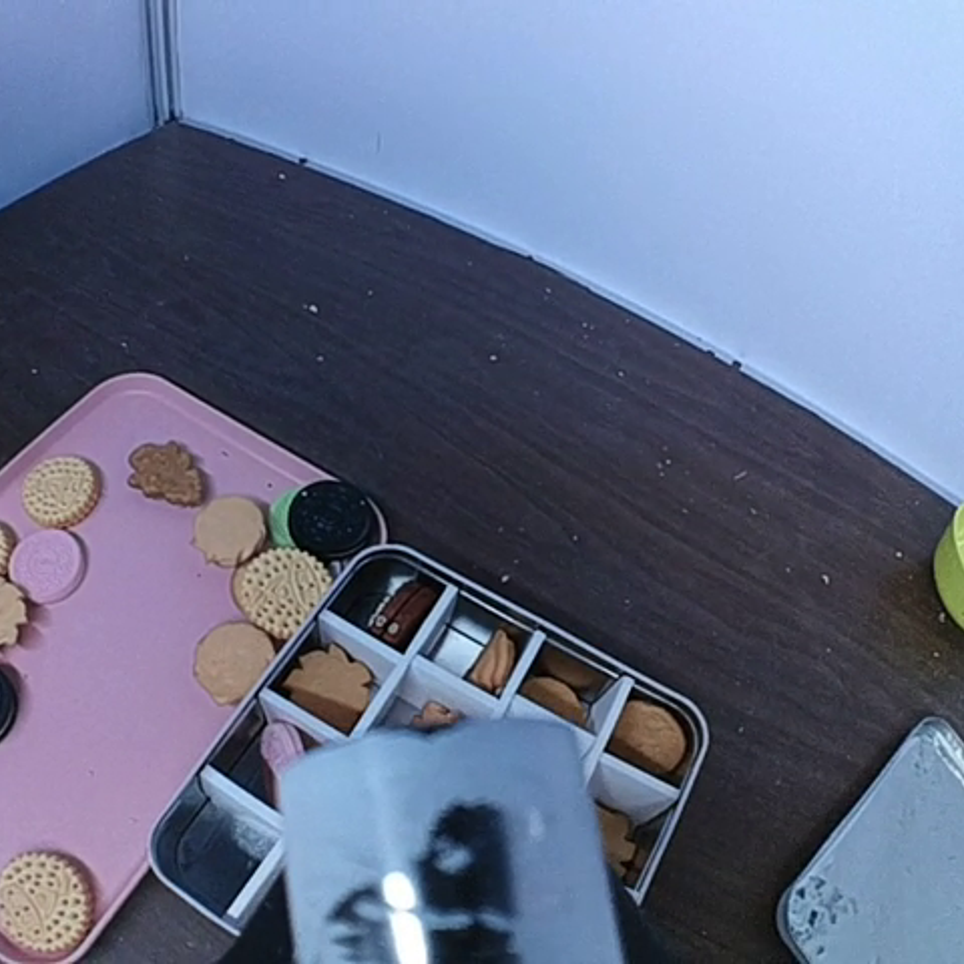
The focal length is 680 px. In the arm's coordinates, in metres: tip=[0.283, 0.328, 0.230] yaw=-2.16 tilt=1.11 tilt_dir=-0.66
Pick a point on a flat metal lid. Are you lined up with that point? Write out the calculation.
Flat metal lid: at (928, 864)
Going straight down, the gripper lands at: (383, 912)
Error right in the picture: about 0.316 m
Error up in the picture: about -0.015 m (measured in the arm's xy plane; from this camera angle, the point appears above the landing spot)
Picture right, in the arm's axes = (cos(yaw), sin(yaw)) = (cos(-2.16), sin(-2.16)) = (-0.556, -0.831)
Picture up, in the arm's axes = (-sin(yaw), cos(yaw)) = (0.831, -0.556)
Move = error right * picture right + error up * picture up = 0.316 * (-0.556, -0.831) + (-0.015) * (0.831, -0.556) = (-0.188, -0.254) m
Target = tip + move = (0.283, 0.328) + (-0.188, -0.254) = (0.095, 0.074) m
Length of the move = sqrt((-0.188)^2 + (-0.254)^2) = 0.316 m
Lined up (within 0.02 m)? 0.316 >= 0.02, so no
